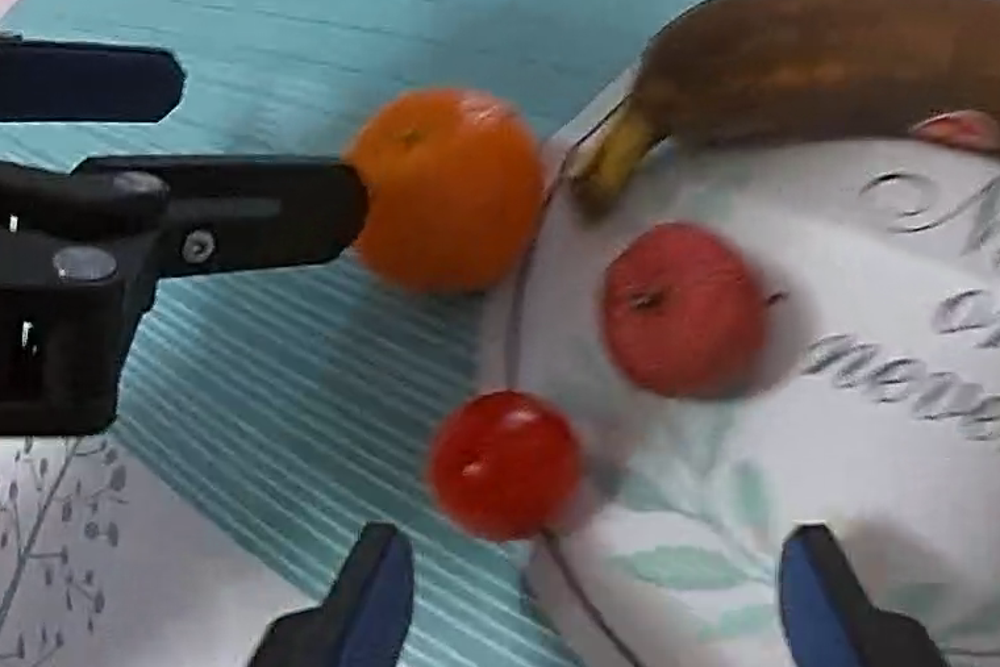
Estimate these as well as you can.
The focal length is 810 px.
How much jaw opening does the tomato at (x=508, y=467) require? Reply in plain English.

The real-world width of the tomato at (x=508, y=467) is close to 26 mm.

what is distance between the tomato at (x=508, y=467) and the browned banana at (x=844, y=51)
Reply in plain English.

The distance separating the tomato at (x=508, y=467) and the browned banana at (x=844, y=51) is roughly 105 mm.

